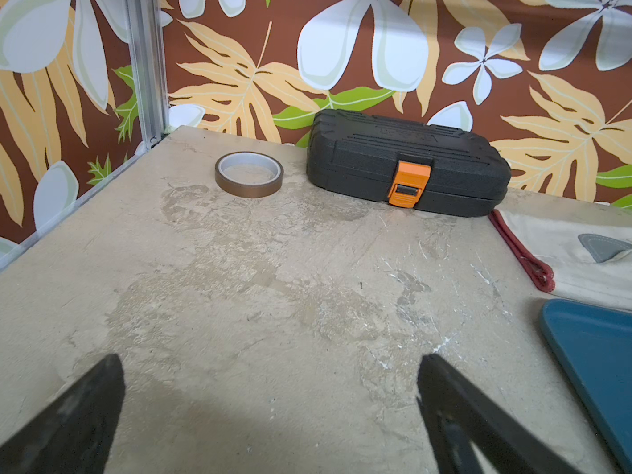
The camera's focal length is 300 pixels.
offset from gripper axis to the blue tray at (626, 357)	right 28 cm and down 12 cm
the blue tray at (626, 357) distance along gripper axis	10 cm
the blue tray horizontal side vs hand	right
